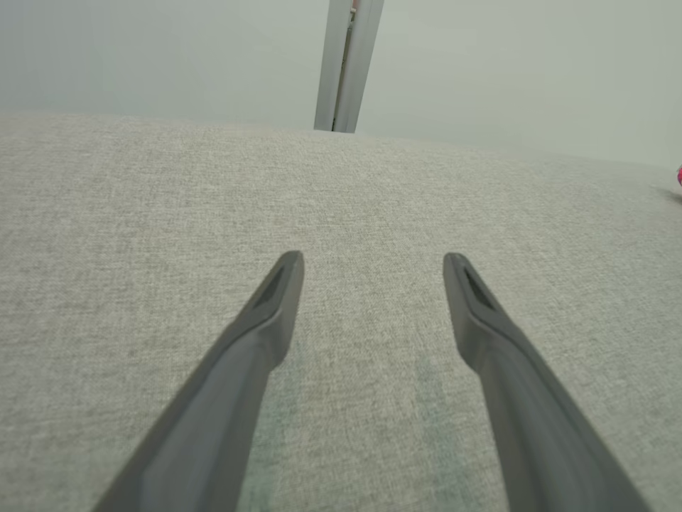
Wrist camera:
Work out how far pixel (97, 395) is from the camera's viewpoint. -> 11 cm.
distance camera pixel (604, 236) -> 23 cm.
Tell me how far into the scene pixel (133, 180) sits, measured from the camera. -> 19 cm.
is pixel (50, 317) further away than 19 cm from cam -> Nope.
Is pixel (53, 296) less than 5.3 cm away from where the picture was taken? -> Nope.
